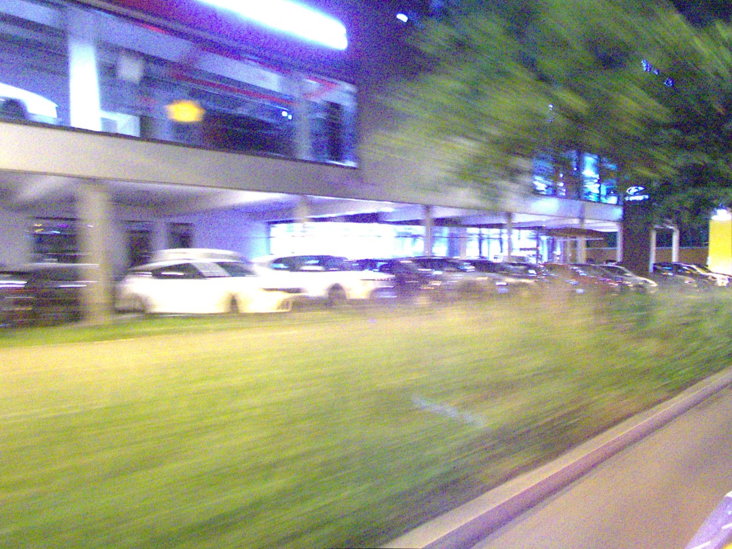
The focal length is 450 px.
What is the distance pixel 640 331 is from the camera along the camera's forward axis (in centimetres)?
668

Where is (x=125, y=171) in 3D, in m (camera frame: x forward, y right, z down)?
(11.35, -5.95, -2.45)

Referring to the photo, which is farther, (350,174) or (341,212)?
(341,212)

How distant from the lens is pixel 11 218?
65.5 feet

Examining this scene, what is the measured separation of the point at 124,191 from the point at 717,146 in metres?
20.1

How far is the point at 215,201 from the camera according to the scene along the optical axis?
1885cm

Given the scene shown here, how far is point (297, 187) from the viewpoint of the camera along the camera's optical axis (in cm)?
1437

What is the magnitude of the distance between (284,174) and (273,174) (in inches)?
15.2

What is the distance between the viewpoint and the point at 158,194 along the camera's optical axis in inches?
740

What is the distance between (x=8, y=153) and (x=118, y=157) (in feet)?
6.90

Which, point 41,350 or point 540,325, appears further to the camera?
point 41,350

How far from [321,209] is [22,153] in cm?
1434

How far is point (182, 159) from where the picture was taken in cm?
1218

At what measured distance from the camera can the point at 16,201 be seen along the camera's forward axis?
17.4 meters

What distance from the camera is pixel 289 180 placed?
1420cm

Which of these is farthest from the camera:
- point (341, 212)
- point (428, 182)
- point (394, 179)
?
point (341, 212)

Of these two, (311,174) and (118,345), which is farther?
(311,174)

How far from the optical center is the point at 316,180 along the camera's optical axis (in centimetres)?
1484

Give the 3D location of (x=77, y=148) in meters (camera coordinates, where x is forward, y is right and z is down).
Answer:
(10.71, -6.72, -2.83)

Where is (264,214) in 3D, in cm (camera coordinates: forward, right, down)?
(2729, -607, -347)

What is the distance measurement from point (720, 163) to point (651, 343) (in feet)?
34.2

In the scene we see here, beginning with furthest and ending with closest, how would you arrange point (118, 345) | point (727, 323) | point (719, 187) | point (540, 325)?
point (719, 187), point (727, 323), point (118, 345), point (540, 325)

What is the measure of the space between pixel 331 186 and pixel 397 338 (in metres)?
8.54
